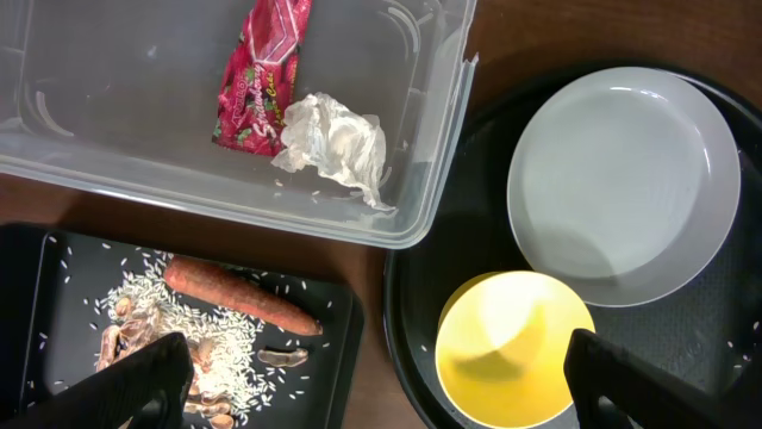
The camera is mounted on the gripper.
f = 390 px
gripper advance to level with the yellow bowl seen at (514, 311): 0.18 m.
the yellow bowl left-right relation to gripper: Right.
